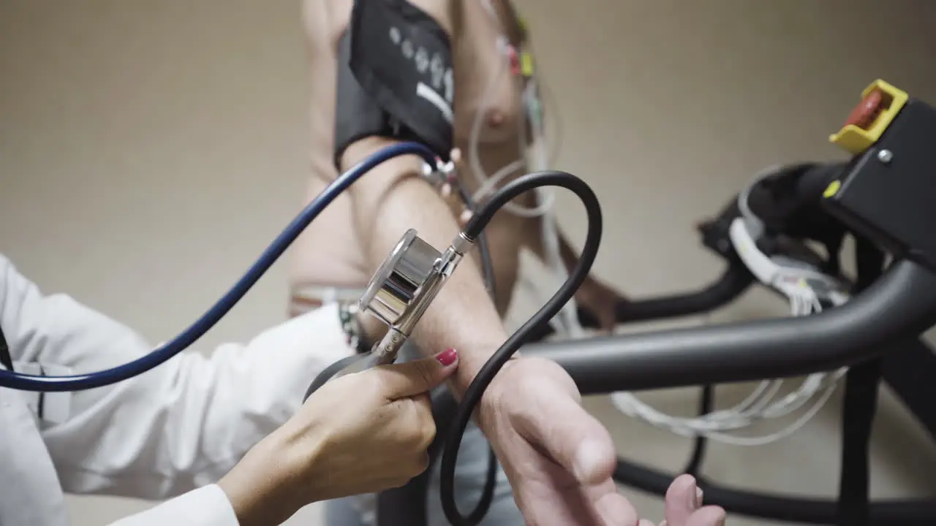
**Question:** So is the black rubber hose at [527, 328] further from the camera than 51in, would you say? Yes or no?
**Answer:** No.

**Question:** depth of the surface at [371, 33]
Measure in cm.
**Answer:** 72.3cm, roughly.

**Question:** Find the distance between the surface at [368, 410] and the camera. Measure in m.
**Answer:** About 0.524m.

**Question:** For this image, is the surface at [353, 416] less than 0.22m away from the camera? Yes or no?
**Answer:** No.

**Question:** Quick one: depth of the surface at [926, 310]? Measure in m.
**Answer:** It's roughly 0.648m from the lens.

